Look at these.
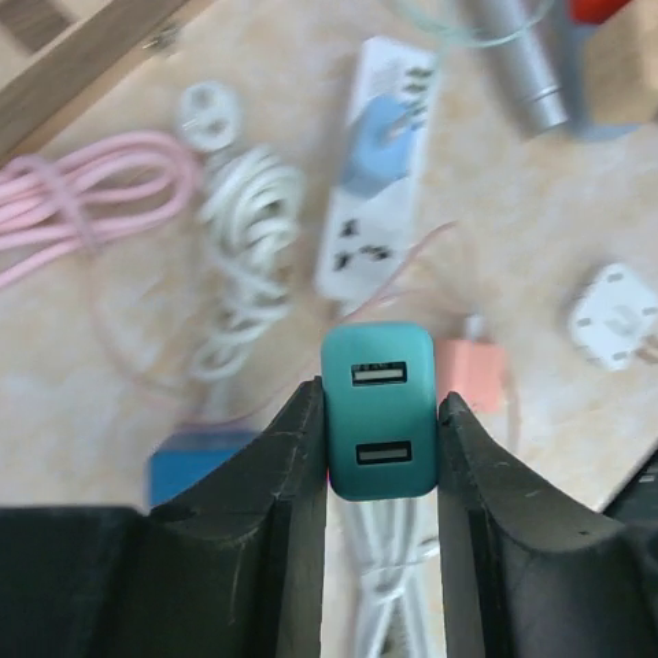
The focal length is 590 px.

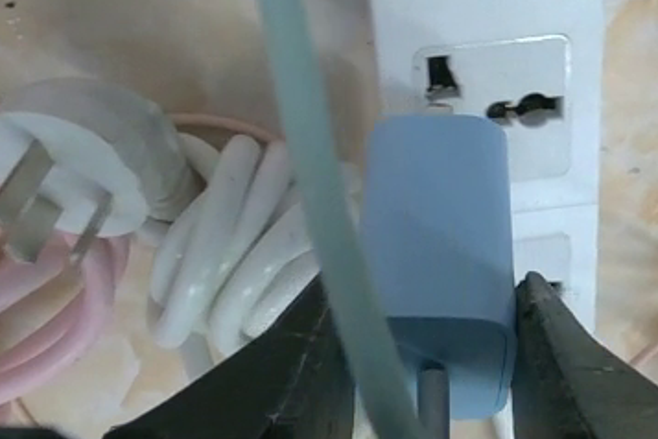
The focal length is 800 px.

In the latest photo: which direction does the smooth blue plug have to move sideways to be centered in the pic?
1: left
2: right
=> 1
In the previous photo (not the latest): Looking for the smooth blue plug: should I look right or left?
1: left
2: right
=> 1
